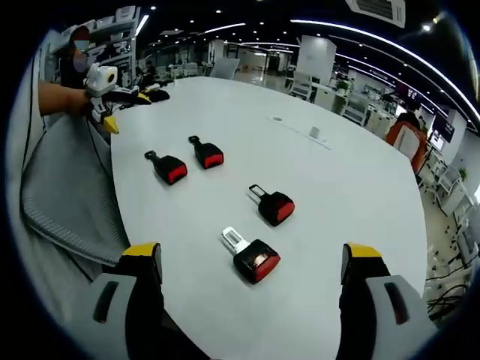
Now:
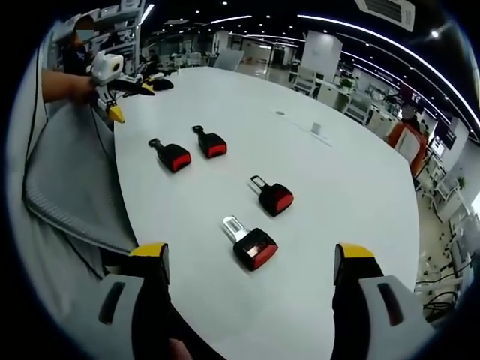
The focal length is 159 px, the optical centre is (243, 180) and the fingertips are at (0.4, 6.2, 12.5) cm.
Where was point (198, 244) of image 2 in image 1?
[197, 257]
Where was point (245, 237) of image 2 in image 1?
[245, 249]
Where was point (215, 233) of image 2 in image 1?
[214, 246]
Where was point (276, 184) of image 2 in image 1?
[276, 192]
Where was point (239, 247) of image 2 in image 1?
[239, 260]
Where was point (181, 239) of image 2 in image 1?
[180, 252]
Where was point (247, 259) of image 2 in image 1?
[248, 272]
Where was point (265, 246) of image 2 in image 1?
[266, 258]
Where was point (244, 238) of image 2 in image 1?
[244, 251]
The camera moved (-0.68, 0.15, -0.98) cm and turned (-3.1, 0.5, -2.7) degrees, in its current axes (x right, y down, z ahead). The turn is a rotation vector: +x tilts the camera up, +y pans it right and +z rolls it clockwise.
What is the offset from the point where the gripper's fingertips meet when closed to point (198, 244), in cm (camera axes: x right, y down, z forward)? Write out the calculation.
Match in image 1: (197, 257)
Lens distortion: too large to triangulate
Depth by eye ~ 22.2 cm
Right of the camera ~ -6.9 cm
Down from the camera ~ 9.8 cm
Offset = (right, down, depth) - fingertips = (-6.9, 9.8, 22.2) - (0.4, 6.2, 12.5) = (-7.3, 3.6, 9.7) cm
If I closed now, would that point be between the fingertips? no
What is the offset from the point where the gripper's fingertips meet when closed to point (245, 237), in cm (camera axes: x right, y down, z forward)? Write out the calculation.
Match in image 1: (245, 249)
Lens distortion: small
Corrected for the turn = (245, 249) rotated by (3.1, -0.5, 2.7) degrees = (241, 239)
Shift in x = 241 - 245 = -4 px, too small to triangulate
Depth by eye ~ 22.1 cm
Right of the camera ~ 0.2 cm
Down from the camera ~ 8.3 cm
Offset = (right, down, depth) - fingertips = (0.2, 8.3, 22.1) - (0.4, 6.2, 12.5) = (-0.2, 2.1, 9.6) cm
If I closed now, would that point be between the fingertips? no
